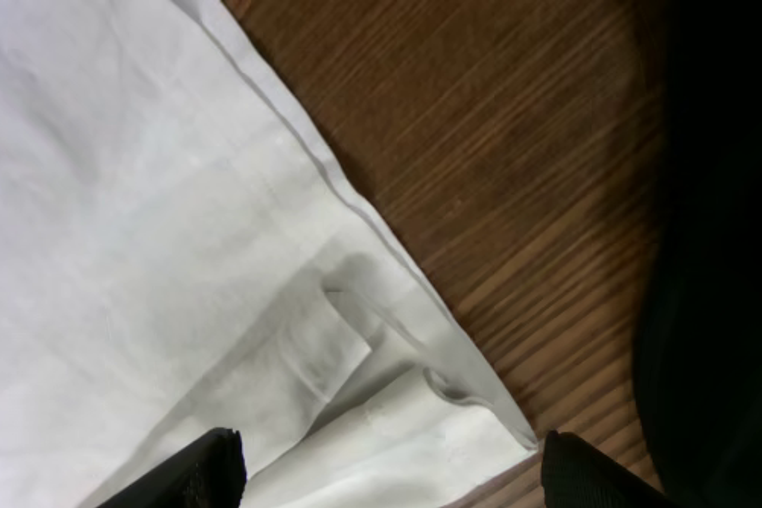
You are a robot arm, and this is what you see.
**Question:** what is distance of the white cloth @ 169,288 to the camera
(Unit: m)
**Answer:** approx. 0.191 m

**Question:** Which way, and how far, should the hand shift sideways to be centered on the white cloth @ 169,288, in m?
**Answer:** left by 0.087 m

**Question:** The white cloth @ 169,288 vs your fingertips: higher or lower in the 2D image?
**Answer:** higher

